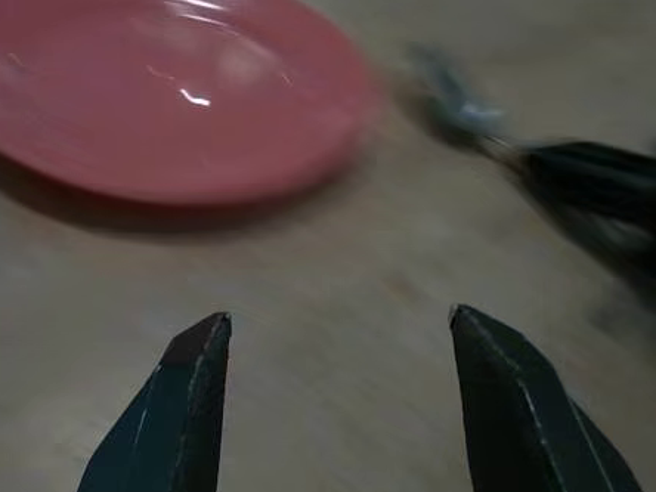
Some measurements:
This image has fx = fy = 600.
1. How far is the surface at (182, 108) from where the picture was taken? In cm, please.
about 28.0 cm
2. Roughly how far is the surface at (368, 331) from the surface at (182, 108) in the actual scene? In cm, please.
about 14.1 cm
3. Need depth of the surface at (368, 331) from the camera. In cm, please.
about 21.9 cm
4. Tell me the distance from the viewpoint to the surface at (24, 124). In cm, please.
about 23.7 cm
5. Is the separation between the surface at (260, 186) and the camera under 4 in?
no
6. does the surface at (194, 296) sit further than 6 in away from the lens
yes
